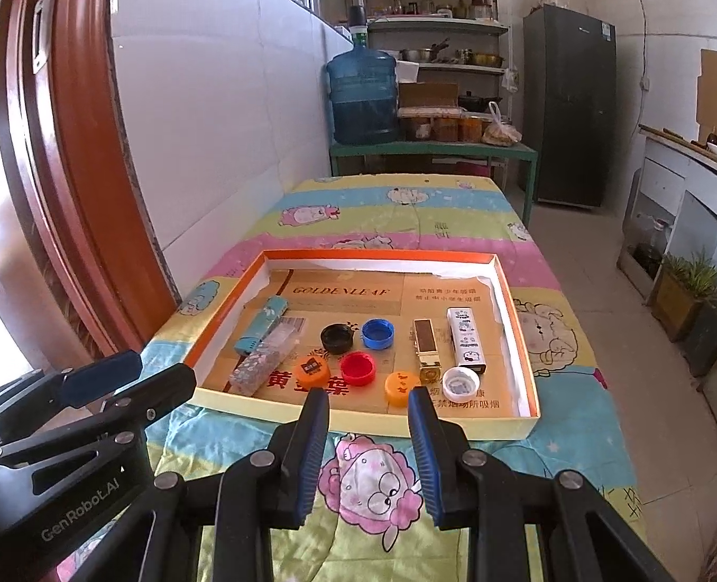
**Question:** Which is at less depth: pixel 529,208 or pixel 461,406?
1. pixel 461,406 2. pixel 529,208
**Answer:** 1. pixel 461,406

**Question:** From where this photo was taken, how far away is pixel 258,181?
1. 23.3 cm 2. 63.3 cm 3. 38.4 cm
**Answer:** 2. 63.3 cm

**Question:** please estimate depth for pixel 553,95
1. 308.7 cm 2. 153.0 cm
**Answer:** 2. 153.0 cm

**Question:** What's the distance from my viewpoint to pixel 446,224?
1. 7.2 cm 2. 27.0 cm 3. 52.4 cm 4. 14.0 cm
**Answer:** 3. 52.4 cm

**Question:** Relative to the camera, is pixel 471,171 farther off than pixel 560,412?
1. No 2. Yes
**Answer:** 2. Yes

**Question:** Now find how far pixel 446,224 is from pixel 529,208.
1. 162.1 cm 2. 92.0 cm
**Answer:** 2. 92.0 cm

